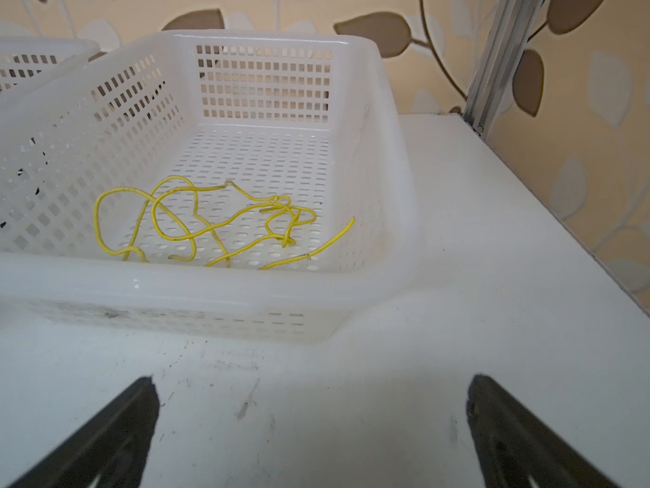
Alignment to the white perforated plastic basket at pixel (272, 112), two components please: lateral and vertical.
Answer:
4.7 cm to the left and 1.7 cm up
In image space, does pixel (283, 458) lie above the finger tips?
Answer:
no
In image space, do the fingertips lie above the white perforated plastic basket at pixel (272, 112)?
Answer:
no
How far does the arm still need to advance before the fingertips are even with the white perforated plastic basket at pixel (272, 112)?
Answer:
35.5 cm
